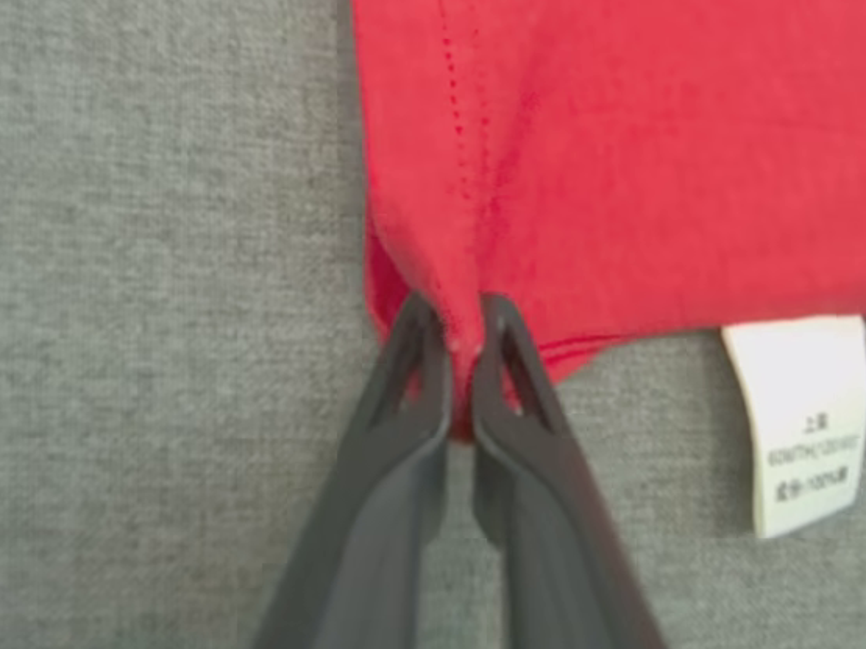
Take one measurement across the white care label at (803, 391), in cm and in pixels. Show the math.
Physical span ≈ 3.0 cm
Edge pixels: (791, 320), (825, 516)
Span in the image = √((825 - 791)² + (516 - 320)²) = 199 px
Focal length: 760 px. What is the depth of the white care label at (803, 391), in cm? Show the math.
Distance = focal length · physical span / span in the image = 760 · 3.0 / 199 = 11.5 cm
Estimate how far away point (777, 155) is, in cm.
12.3
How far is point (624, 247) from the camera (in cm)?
11.1
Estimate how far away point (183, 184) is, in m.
0.10
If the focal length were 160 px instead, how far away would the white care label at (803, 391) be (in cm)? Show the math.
Distance = focal length · physical span / span in the image = 160 · 3.0 / 199 = 2.4 cm
